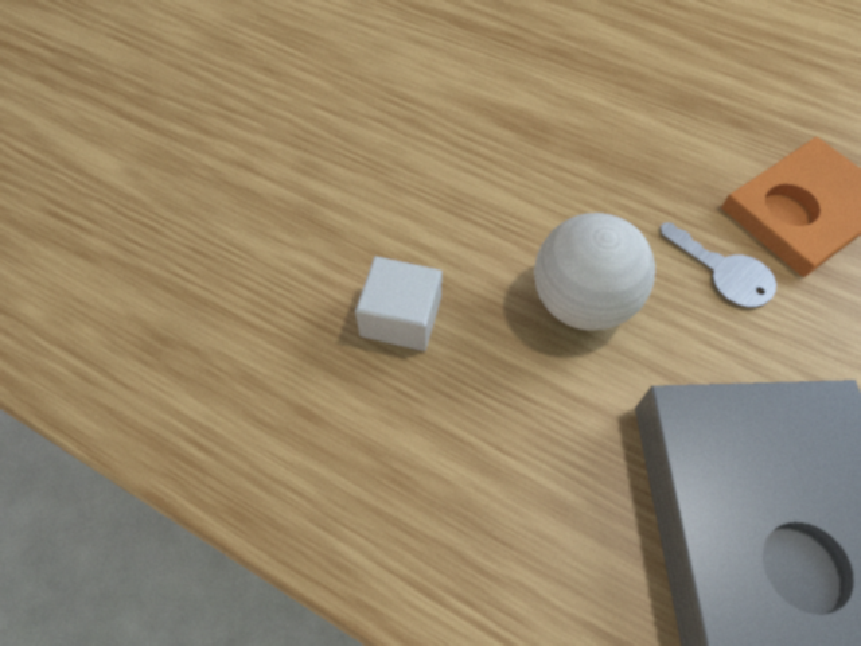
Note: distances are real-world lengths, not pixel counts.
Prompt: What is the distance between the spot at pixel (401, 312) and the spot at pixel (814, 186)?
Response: 19.8 centimeters

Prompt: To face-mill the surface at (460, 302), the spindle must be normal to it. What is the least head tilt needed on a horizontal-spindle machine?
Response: 90°

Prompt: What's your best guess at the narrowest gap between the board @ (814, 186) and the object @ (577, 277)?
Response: 6.4 centimeters

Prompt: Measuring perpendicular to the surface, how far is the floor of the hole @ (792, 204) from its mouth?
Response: 0.7 centimeters

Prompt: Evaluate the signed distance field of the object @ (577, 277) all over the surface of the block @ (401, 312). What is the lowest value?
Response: 3.6 centimeters

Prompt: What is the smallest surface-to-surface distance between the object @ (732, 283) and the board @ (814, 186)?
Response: 1.1 centimeters

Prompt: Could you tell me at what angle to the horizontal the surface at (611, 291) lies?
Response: 51°

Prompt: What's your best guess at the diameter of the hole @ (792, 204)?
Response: 2.4 centimeters

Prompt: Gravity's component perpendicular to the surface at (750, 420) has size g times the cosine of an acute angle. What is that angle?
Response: 0°

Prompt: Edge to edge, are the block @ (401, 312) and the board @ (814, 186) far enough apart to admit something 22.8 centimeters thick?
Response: No

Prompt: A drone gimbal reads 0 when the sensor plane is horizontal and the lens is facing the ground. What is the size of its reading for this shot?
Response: 29°

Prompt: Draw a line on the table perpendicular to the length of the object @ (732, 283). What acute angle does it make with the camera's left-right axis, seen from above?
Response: 54°

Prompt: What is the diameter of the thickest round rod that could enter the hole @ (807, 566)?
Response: 2.7 centimeters

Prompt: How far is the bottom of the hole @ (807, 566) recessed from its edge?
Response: 0.6 centimeters

